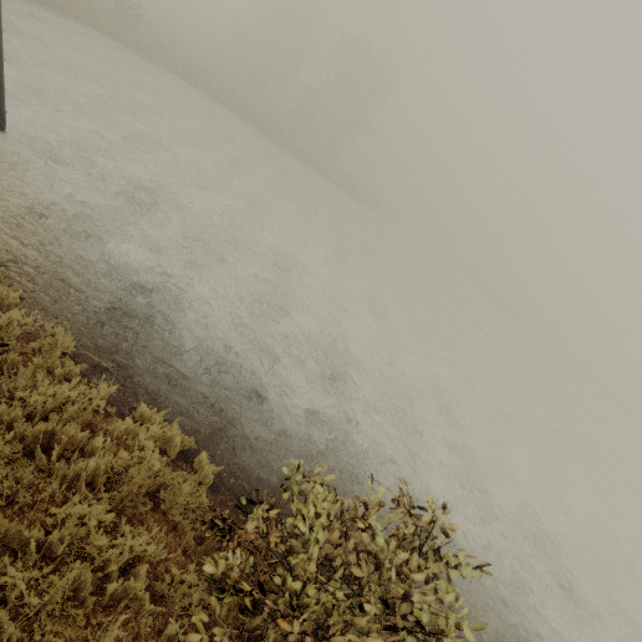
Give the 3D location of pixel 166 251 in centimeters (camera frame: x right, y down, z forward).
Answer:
(-384, -172, 969)

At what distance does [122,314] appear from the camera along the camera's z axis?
6950 mm

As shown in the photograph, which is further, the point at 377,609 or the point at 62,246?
the point at 62,246

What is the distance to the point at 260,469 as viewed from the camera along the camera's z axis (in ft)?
20.6

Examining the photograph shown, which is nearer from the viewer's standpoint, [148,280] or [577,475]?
[148,280]

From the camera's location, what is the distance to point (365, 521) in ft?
11.6

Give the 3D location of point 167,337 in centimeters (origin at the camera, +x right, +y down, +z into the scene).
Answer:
(-284, 30, 726)

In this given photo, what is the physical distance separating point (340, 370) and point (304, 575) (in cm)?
708

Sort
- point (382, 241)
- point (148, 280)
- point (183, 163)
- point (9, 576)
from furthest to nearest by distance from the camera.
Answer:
point (382, 241), point (183, 163), point (148, 280), point (9, 576)

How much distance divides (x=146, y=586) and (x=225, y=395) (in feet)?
11.0

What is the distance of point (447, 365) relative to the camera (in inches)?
730

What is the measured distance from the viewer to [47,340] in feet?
16.3

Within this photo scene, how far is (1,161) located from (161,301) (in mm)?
4553

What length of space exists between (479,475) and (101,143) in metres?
15.2

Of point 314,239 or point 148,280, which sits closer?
point 148,280

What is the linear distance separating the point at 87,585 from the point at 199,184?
566 inches

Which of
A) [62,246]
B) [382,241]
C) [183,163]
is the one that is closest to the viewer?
[62,246]

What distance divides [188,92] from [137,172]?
2187 centimetres

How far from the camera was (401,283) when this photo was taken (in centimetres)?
2604

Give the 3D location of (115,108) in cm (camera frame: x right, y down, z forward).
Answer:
(-844, -869, 1577)

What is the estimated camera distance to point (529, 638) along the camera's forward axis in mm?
7436
